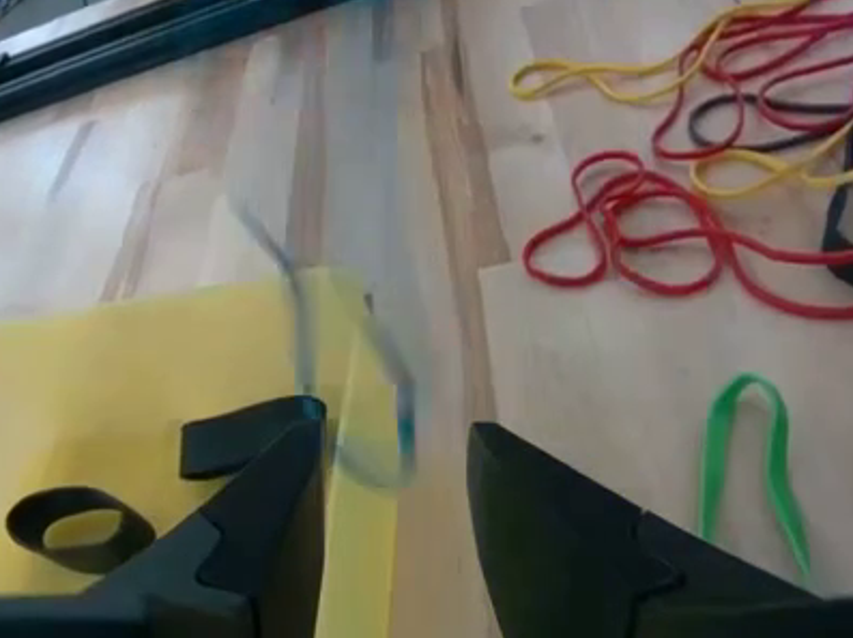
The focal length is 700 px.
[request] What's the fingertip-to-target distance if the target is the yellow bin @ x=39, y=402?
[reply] 214 mm.
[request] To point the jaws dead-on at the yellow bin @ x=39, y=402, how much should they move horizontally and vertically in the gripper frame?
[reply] Left by 130 mm, then down by 68 mm.
